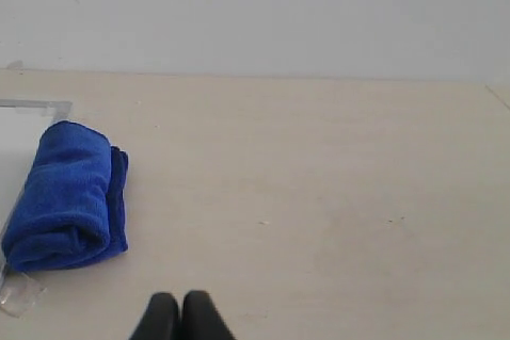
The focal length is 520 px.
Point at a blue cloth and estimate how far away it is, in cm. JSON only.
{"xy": [66, 224], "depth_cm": 37.1}
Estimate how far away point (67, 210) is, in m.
0.378
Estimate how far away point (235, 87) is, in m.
0.643
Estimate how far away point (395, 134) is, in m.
0.556
